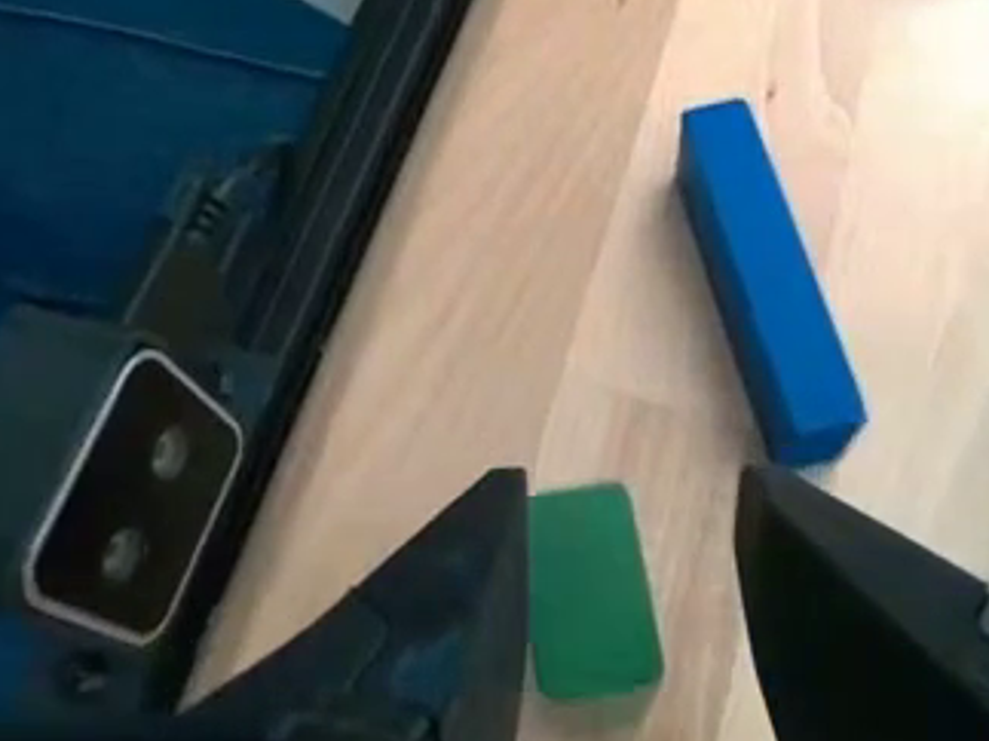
Q1. If the robot shifts sideways to the camera's right, does it go away from or toward the long blue plastic bar?
A1. Toward.

Q2. Would a small pan to the left move the long blue plastic bar closer to the edge of the picture?
A2. Yes.

